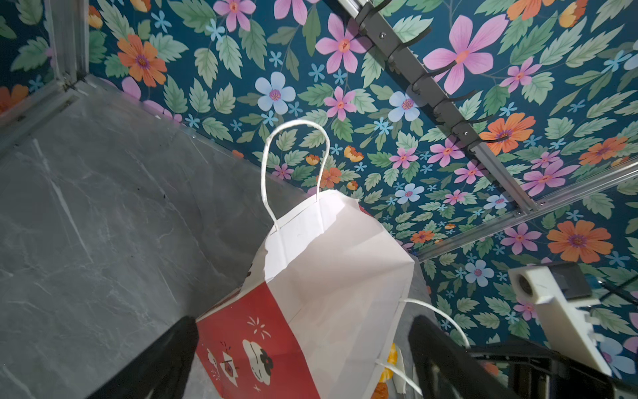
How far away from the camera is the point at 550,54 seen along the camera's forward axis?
418 millimetres

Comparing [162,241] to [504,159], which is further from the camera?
[504,159]

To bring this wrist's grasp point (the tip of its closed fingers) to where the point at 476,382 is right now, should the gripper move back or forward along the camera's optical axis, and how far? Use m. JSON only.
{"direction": "back", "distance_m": 0.030}

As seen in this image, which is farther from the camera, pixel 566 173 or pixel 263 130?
pixel 566 173

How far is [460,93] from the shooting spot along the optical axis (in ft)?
1.569

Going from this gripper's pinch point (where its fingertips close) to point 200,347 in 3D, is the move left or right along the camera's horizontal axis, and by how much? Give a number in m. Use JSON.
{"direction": "left", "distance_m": 0.132}

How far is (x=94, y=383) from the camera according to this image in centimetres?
26.1

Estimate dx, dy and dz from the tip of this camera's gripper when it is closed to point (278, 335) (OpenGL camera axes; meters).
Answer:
(-0.021, -0.044, -0.076)

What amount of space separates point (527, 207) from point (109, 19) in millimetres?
1147

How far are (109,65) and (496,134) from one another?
0.881 m

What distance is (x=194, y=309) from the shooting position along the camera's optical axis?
14.13 inches

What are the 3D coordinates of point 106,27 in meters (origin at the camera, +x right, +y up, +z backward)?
(-0.364, 0.300, -0.405)

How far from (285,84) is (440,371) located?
0.506 meters

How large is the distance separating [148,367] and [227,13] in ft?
1.613

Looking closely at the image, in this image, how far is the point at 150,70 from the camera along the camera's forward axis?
45.5cm

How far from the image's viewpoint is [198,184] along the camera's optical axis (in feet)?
1.544

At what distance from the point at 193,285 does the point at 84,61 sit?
1.538ft

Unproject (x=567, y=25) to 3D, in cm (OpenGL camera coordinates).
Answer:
(45.3, 28.8, -38.6)

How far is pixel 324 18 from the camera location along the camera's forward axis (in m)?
0.396

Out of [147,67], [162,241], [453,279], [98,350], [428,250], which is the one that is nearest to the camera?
[98,350]

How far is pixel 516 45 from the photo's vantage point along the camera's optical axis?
0.409 m

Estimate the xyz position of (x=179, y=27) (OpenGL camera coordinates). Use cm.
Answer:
(-23.1, 29.9, -40.5)

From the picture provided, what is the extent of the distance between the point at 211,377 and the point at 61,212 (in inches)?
11.99

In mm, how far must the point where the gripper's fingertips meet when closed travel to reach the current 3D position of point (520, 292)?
279

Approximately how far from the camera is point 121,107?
1.469 feet

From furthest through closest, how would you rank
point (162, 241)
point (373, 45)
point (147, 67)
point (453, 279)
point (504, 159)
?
point (453, 279) → point (504, 159) → point (147, 67) → point (373, 45) → point (162, 241)

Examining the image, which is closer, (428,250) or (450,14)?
(450,14)
